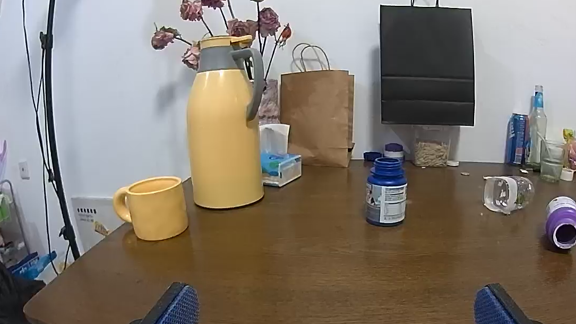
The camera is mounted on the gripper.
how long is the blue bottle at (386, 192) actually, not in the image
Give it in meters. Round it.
0.11 meters, roughly.

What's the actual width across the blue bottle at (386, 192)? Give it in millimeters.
Looks like 61 millimeters.

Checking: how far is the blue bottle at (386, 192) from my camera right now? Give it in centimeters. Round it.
Close to 48 centimeters.

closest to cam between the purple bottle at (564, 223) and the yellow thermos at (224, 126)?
Should be the purple bottle.

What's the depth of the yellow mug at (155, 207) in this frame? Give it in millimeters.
I'd say 423 millimeters.

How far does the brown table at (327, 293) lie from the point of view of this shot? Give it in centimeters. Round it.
Depth: 33 centimeters.

